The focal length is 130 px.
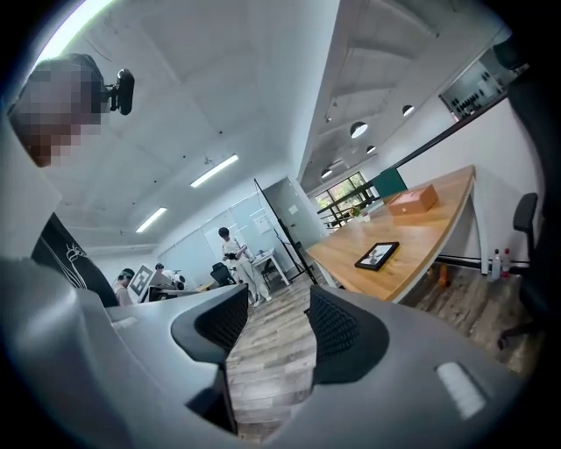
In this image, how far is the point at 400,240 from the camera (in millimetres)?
403

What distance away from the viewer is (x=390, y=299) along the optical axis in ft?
0.772

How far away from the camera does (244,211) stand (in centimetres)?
380.2

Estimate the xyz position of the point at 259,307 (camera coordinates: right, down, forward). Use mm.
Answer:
(-394, 1678, 2322)

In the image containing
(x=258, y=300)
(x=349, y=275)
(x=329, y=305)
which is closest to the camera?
(x=329, y=305)

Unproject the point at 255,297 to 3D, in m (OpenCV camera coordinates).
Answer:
(-0.483, 1.554, 2.476)

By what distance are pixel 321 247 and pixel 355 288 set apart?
66.5cm

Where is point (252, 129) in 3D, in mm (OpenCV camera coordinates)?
(-676, -2310, 2881)

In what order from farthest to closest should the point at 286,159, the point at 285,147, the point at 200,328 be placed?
1. the point at 286,159
2. the point at 285,147
3. the point at 200,328

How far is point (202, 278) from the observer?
11.388 feet

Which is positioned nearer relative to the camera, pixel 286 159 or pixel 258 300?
pixel 258 300

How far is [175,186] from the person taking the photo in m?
3.174

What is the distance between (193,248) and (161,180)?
2188 millimetres

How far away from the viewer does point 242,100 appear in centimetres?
204.8

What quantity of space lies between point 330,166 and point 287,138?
341.6cm

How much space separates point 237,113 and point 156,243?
4943 millimetres

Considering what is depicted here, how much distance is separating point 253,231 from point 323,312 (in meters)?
3.696

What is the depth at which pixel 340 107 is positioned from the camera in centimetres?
286.6

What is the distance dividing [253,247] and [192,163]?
9.196ft

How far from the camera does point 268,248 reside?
11.674 feet

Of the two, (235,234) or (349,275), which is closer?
(349,275)

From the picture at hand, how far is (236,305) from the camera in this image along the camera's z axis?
7.6 centimetres

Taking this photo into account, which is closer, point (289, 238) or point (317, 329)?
point (317, 329)
